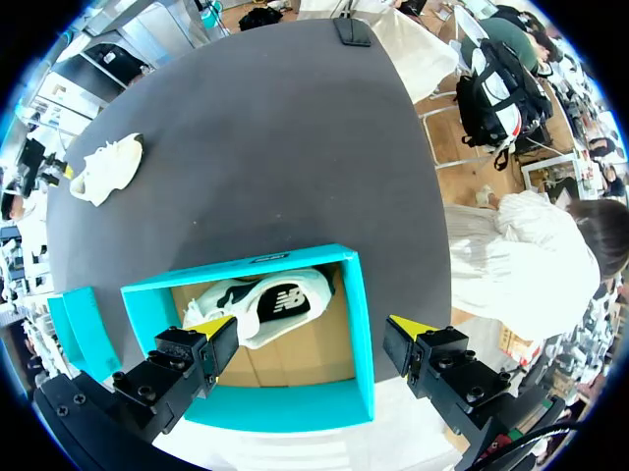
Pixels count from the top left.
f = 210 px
The camera's distance to the point at (373, 282) comes out to 14.5 inches.
In this image, the depth of the point at (349, 329) is roughly 14.5 inches.
Of the point at (258, 188) and the point at (480, 176), the camera is closer to the point at (258, 188).
In camera coordinates, the point at (298, 126) has a depth of 14.0 inches.
The camera's distance to the point at (275, 242) comes out to 14.3 inches.
